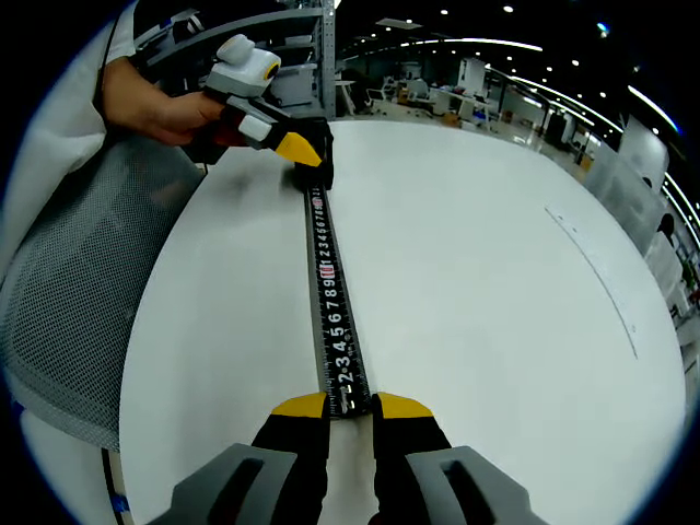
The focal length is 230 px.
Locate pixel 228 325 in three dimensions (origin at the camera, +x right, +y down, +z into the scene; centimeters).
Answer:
(-9.4, 3.7, 15.4)

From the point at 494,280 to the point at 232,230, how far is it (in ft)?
0.875

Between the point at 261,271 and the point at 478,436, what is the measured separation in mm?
207

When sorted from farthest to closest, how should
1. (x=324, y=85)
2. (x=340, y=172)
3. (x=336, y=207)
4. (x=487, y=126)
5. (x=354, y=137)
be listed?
(x=487, y=126)
(x=324, y=85)
(x=354, y=137)
(x=340, y=172)
(x=336, y=207)

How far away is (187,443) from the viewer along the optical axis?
95 mm

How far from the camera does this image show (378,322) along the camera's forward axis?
0.523ft

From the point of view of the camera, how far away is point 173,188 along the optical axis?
0.861 ft

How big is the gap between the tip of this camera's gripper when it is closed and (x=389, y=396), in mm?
31

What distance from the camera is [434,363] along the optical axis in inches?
5.52

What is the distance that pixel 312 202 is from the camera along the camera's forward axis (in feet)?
0.757

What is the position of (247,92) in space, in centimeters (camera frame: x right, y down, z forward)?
(-13.3, -23.3, 20.1)

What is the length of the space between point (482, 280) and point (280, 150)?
241 mm

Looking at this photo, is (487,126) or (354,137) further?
(487,126)

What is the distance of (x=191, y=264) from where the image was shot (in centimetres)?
19.2

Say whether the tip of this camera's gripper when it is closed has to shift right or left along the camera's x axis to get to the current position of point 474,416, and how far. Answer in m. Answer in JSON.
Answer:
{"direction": "right", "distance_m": 0.075}

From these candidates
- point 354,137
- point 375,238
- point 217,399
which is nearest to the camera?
point 217,399

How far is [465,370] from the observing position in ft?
0.446

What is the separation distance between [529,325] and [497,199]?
19.9 centimetres

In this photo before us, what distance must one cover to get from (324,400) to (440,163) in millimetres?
371

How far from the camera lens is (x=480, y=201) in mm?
262

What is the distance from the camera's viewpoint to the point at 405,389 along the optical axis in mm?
130

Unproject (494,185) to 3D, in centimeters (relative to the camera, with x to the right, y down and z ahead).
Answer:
(22.6, -14.6, 29.9)

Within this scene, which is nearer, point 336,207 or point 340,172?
point 336,207

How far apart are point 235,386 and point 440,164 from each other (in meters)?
0.391

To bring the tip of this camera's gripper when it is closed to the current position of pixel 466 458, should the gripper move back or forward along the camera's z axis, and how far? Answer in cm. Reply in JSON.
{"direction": "back", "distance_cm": 7.9}

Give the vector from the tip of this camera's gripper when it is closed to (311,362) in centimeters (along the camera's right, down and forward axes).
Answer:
(-3.1, -0.7, 1.5)
